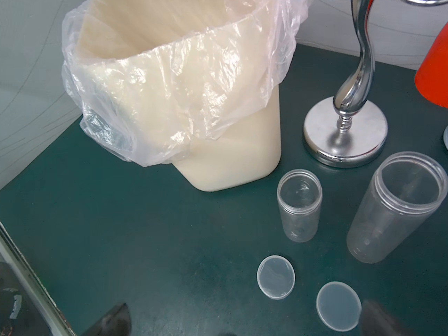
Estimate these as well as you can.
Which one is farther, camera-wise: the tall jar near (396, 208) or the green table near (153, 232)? The green table.
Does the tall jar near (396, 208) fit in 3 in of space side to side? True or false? true
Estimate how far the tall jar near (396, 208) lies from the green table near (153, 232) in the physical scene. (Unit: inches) Looks like 14.7 in.
